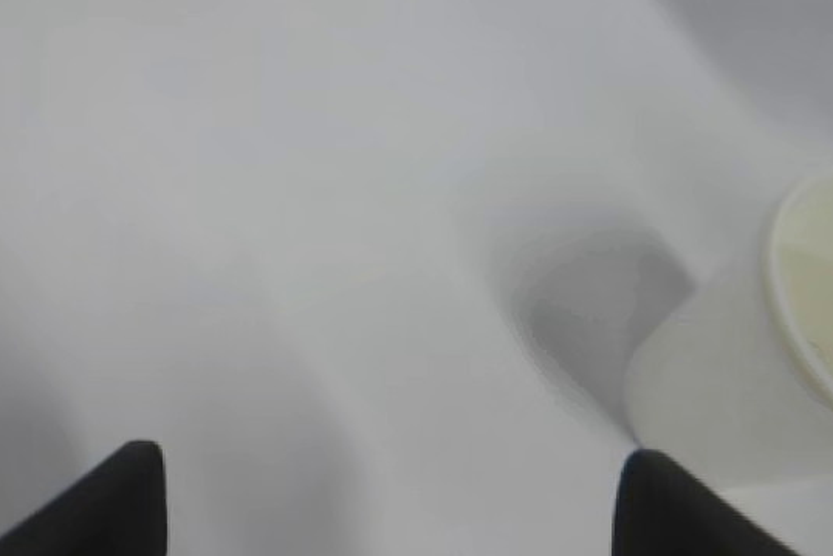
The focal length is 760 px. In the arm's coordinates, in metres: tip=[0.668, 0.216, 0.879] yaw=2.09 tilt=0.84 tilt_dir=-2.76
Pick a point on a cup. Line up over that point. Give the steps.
Cup: pixel (754, 384)
Where the gripper would land: (340, 550)
Offset right in the image ≈ 0.094 m
Offset up in the image ≈ 0.034 m
Image right, in the arm's axes = (cos(yaw), sin(yaw)) = (cos(2.09), sin(2.09)) = (-0.496, 0.868)
Image up, in the arm's axes = (-sin(yaw), cos(yaw)) = (-0.868, -0.496)
Move = offset right · image right + offset up · image up = 0.094 · (-0.496, 0.868) + 0.034 · (-0.868, -0.496) = (-0.076, 0.065) m
Target = tip + move = (0.668, 0.216) + (-0.076, 0.065) = (0.592, 0.281) m
Length of the move = √((-0.076)² + 0.065²) = 0.100 m
Already lined up (within 0.02 m)? 0.100 ≥ 0.02, so no
